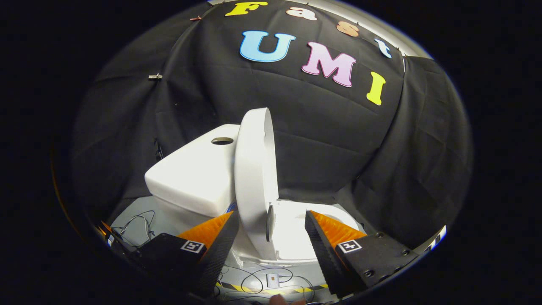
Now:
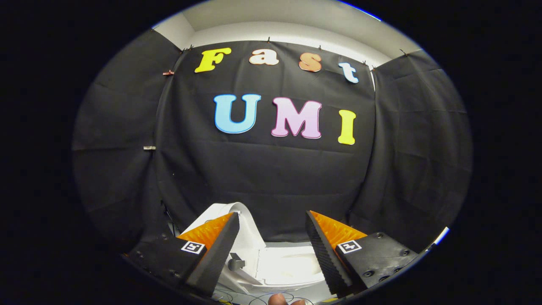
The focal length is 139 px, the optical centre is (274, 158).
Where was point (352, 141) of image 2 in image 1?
[379, 102]
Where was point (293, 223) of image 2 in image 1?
[301, 175]
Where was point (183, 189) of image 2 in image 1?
[183, 123]
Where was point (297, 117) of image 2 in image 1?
[331, 63]
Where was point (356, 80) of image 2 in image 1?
[389, 56]
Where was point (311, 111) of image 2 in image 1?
[345, 62]
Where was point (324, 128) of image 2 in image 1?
[355, 81]
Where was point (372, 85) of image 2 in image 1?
[402, 66]
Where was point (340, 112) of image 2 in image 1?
[372, 73]
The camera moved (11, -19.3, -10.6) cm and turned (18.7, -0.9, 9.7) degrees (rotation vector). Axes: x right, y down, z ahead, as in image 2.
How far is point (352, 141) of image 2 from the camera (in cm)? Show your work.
Same point in image 1: (379, 102)
Lens distortion: too large to triangulate
Depth by eye ≈ 98.8 cm
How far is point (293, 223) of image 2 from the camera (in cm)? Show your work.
Same point in image 1: (301, 175)
Lens distortion: too large to triangulate
Depth by eye ≈ 103.1 cm
